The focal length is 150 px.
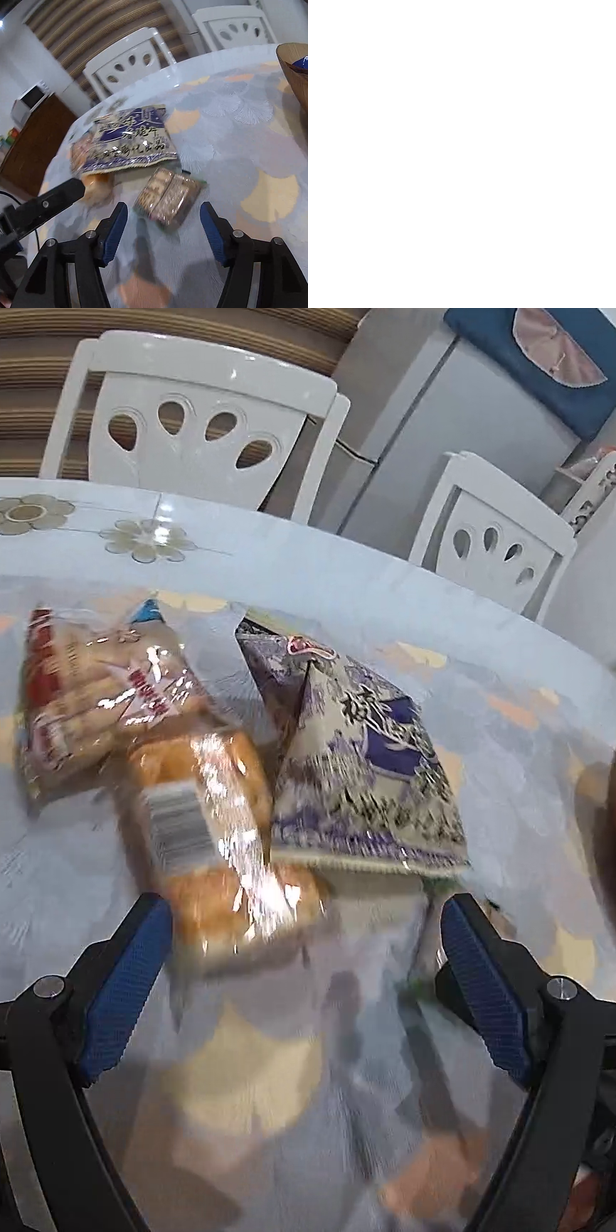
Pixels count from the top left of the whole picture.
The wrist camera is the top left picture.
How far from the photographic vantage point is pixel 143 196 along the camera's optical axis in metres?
0.128

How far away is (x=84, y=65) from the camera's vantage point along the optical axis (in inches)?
50.13

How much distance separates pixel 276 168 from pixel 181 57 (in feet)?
5.226

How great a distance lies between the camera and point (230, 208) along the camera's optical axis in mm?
101

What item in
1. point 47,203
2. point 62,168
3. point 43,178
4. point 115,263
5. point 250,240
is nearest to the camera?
point 250,240

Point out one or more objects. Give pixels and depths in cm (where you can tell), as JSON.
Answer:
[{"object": "cracker pack", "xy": [169, 199], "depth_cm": 11.6}, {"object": "wooden bowl", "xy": [307, 94]}]

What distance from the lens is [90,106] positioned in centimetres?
164.6

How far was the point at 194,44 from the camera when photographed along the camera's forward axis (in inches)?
29.50

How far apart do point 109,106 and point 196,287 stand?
45.5 centimetres

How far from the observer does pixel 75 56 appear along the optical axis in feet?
3.803

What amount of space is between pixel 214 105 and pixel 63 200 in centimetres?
20.2

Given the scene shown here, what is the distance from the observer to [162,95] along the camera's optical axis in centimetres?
28.1

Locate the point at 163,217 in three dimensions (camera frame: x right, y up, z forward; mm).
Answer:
(8, -51, 110)

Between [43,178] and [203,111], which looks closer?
[203,111]

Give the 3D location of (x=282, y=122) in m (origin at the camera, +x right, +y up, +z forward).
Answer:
(0.142, 0.040, 0.113)

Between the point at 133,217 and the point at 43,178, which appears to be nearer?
the point at 133,217

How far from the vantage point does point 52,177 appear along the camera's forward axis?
1.042ft

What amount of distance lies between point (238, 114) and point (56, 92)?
191.8 centimetres
